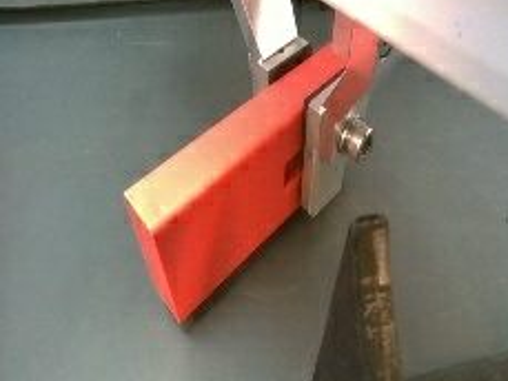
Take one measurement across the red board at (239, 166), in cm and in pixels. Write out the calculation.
True span ≈ 4.6 cm
Edge pixels: (206, 133), (288, 217)
Span in the image = √((288 - 206)² + (217 - 133)²) = 117 px
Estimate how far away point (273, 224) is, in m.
0.143
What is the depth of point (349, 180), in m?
0.167
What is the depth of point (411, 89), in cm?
20.4
